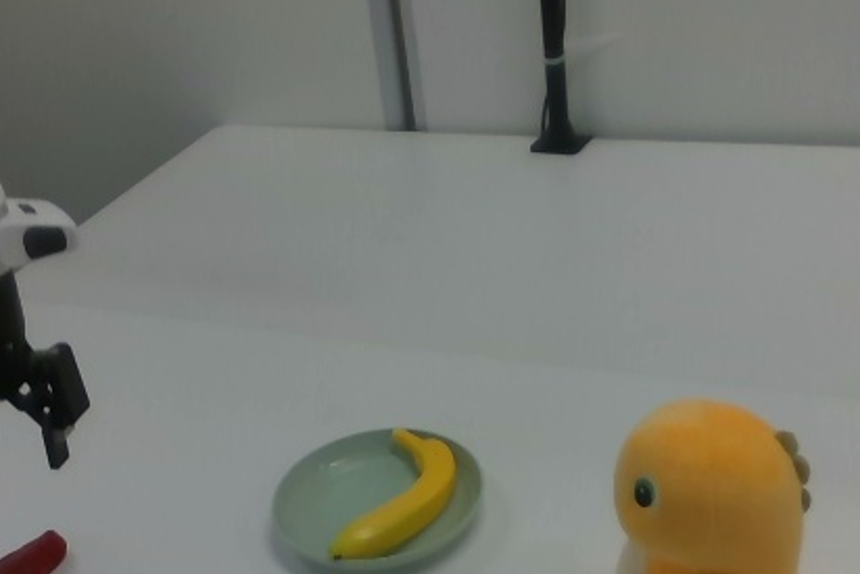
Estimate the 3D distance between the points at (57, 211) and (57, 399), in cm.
14.3
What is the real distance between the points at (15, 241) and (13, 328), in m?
0.071
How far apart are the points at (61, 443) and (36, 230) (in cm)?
17.3
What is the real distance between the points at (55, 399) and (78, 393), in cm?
2.2
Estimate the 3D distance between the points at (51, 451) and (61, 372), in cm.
7.2
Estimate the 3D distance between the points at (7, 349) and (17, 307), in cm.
3.3
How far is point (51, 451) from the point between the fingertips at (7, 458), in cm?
5.3
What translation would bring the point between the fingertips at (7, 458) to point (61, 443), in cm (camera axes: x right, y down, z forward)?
5.2, -1.3, -3.0
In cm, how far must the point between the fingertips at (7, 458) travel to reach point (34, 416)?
6.6
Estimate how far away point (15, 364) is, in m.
0.967
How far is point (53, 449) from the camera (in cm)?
100.4
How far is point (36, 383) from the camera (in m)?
0.998
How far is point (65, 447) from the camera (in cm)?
101.3
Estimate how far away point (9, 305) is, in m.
0.951
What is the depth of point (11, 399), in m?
0.978
